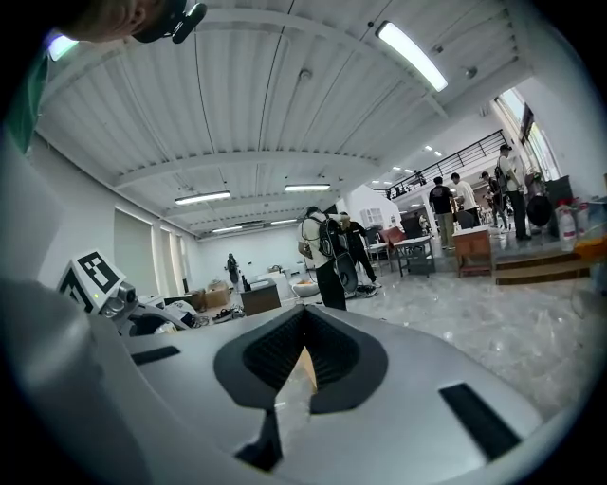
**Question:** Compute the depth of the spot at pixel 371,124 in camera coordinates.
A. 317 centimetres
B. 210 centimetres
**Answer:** B

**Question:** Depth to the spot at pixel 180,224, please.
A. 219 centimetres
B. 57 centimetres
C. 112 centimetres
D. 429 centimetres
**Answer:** D

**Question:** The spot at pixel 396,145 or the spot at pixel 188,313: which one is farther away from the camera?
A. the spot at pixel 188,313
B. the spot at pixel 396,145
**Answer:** B

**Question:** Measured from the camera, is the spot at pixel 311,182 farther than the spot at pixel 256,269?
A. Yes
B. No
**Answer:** B

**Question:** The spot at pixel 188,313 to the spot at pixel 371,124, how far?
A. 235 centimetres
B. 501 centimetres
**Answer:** B

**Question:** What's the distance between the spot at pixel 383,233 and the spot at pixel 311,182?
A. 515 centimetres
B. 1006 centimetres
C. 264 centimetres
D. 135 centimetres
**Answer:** C

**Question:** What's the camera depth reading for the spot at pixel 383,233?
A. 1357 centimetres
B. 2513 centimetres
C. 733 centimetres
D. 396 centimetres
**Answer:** D

